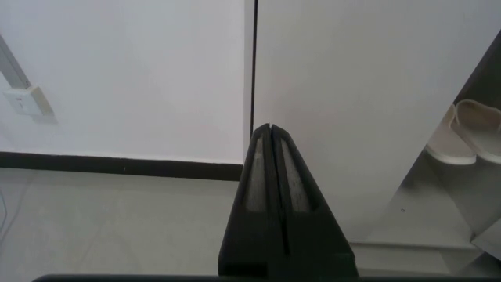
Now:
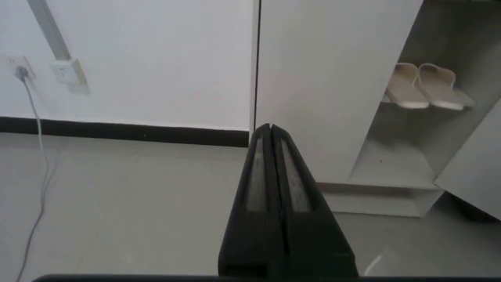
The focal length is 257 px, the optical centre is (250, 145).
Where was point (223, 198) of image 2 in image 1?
[214, 251]
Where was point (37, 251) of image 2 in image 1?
out of view
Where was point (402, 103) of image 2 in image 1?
[441, 156]
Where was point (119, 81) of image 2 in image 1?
[90, 111]
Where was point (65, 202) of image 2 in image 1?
[25, 258]
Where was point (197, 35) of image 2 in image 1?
[180, 60]
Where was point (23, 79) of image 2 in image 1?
out of view
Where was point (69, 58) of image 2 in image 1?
[28, 86]
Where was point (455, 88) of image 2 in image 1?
out of view
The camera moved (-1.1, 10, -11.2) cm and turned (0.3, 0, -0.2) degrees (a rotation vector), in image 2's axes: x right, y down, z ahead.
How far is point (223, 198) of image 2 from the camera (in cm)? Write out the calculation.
Same point in image 1: (214, 251)
Lens distortion: small
Without the rotation = (214, 251) rotated by (-0.3, 0, 0.2) degrees = (214, 252)
Disparity in y = 252 − 198 = 54 px
Pixels from centre = 252 − 145 = 107 px
Depth = (focal length × move down − pixels from centre × move ahead) ÷ disparity = (257 × 10 − 107 × (-11.2)) ÷ 54 = (2570 − (-1198.4)) ÷ 54 = 3768.4 ÷ 54 = 69.8 cm
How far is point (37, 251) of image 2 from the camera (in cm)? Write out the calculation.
Same point in image 1: out of view, so can't triangulate
Depth ≈ 60.0 cm
